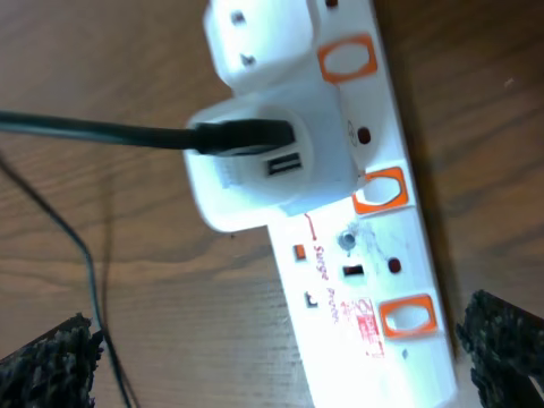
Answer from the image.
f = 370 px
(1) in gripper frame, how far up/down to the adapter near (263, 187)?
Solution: up: 2.1 cm
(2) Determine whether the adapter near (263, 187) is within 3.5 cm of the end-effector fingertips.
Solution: no
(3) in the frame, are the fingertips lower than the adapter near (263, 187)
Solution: yes
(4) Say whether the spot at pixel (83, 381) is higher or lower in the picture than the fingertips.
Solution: lower
